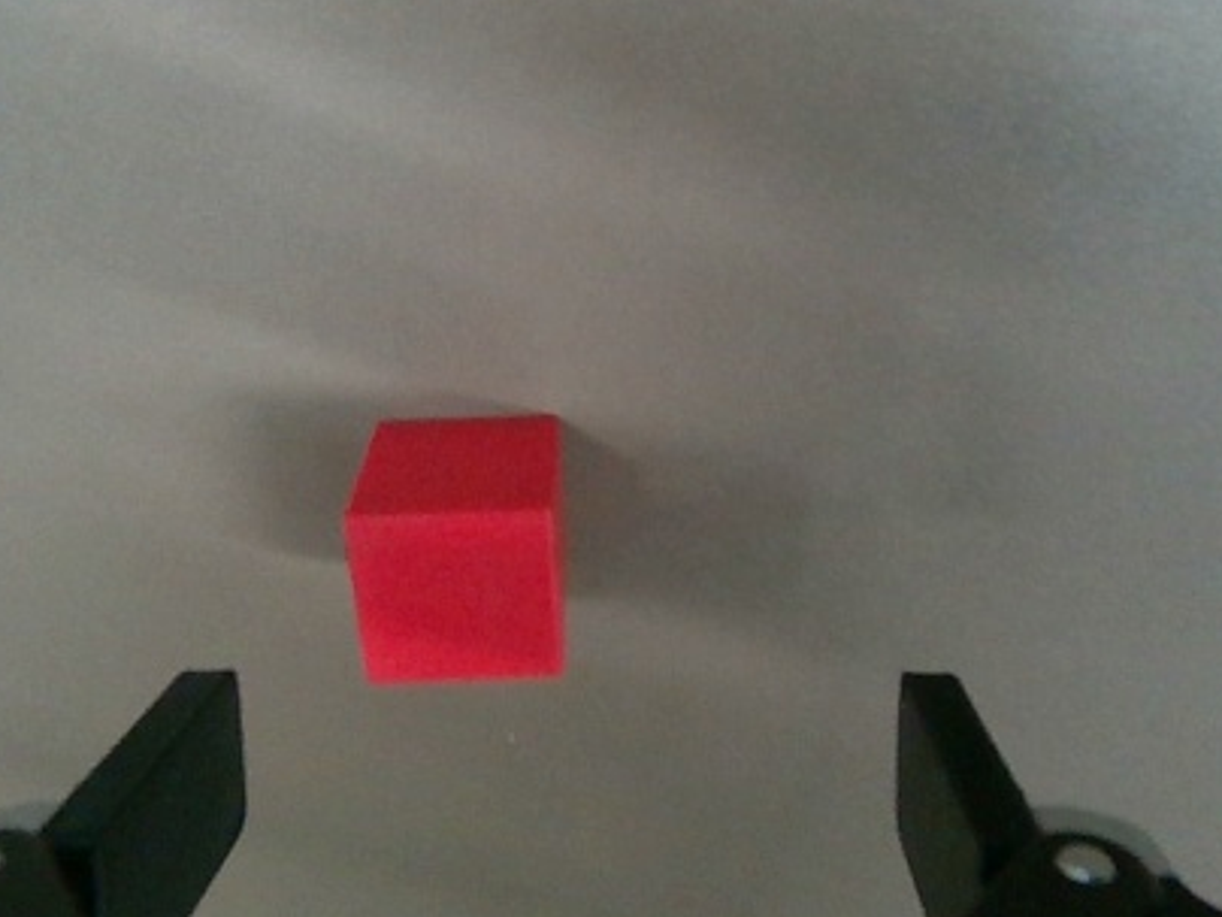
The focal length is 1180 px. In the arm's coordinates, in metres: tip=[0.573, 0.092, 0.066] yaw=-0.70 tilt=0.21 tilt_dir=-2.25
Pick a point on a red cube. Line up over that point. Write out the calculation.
Red cube: at (458, 552)
Where the gripper would land: (589, 513)
Error right in the image: about -0.020 m
Error up in the image: about 0.012 m (as if seen from straight overhead; perspective puts the point's pixel below the landing spot)
Image right, in the arm's axes = (cos(yaw), sin(yaw)) = (cos(-0.70), sin(-0.70)) = (0.765, -0.644)
Image up, in the arm's axes = (-sin(yaw), cos(yaw)) = (0.644, 0.765)
Move = error right * image right + error up * image up = -0.020 * (0.765, -0.644) + 0.012 * (0.644, 0.765) = (-0.008, 0.022) m
New position = tip + move = (0.573, 0.092) + (-0.008, 0.022) = (0.565, 0.114) m
Length of the move = sqrt((-0.008)^2 + 0.022^2) = 0.023 m
Lined up before the move (within 0.02 m)? 0.023 >= 0.02, so no
